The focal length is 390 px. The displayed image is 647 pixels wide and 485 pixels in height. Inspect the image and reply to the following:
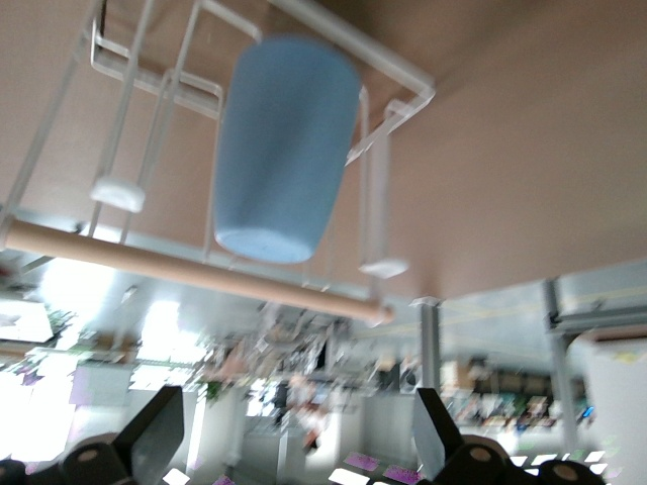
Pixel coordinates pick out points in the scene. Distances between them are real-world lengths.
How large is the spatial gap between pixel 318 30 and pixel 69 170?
0.356 meters

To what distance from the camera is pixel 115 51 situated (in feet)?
0.918

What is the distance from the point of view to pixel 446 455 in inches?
4.37

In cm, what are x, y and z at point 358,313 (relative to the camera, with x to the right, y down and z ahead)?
(2.2, 4.7, 27.7)

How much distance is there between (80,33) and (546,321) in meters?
1.410

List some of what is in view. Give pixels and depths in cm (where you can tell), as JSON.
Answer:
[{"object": "wooden dowel", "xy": [182, 268], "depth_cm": 21.7}, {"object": "white wire rack", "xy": [397, 79]}, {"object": "light blue cup", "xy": [283, 153], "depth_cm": 19.9}]

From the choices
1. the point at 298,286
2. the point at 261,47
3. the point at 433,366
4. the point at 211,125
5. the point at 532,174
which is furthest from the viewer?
the point at 433,366

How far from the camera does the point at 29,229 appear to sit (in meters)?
0.180

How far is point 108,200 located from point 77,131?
0.280 metres

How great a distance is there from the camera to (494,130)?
1.119ft

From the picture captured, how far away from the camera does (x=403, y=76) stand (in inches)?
11.29

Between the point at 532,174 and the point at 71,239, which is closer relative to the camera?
the point at 71,239

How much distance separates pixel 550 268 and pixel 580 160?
35.1 centimetres

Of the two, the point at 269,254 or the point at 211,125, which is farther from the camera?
the point at 211,125

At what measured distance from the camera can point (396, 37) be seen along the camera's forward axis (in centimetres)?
25.9

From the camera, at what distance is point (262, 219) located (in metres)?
0.190

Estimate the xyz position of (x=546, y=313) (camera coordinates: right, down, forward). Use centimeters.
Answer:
(73.0, 22.2, 129.2)

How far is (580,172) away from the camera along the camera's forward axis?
0.391m
